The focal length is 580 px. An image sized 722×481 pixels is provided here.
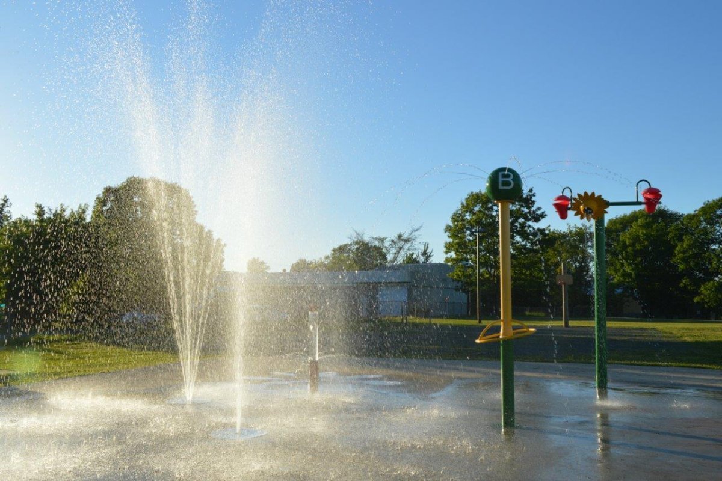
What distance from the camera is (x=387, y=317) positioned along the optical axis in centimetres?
4425

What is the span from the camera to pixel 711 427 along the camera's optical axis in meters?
6.35

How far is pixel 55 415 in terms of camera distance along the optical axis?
23.7 feet

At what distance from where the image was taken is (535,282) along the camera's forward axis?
53.9 meters

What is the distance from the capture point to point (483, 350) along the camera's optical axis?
673 inches

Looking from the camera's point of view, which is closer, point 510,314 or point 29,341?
point 510,314

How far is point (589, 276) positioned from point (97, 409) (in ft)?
263

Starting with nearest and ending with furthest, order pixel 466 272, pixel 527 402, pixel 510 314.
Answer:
1. pixel 510 314
2. pixel 527 402
3. pixel 466 272

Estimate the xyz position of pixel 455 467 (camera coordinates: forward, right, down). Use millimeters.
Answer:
(4812, 780, 1870)

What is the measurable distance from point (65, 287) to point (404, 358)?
2151cm

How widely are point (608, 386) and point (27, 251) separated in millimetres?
27496

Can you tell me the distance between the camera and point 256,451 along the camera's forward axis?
5355 millimetres

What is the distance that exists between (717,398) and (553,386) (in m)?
2.27

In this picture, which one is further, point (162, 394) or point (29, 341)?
point (29, 341)

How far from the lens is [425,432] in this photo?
20.2 ft

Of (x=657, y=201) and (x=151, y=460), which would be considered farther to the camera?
(x=657, y=201)

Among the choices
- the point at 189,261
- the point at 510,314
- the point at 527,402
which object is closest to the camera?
the point at 510,314

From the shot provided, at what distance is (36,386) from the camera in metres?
9.92

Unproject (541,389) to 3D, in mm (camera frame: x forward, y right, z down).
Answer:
(9055, 2800, 2316)

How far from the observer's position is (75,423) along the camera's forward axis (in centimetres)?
673

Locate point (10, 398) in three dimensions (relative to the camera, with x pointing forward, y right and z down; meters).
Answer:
(8.67, -5.20, 2.34)

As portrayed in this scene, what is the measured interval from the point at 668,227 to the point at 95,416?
75.7 m

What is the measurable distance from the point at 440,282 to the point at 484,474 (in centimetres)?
5990
